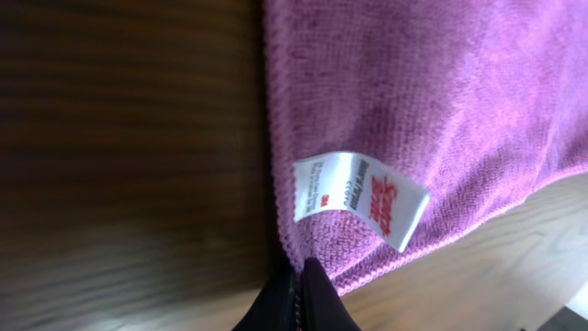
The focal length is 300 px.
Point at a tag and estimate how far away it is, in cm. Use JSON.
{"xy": [345, 182], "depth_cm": 9.2}
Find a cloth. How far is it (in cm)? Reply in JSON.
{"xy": [435, 85], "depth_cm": 9.5}
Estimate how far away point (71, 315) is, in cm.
6.3
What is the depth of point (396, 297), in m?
0.145
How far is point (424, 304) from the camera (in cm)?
17.1
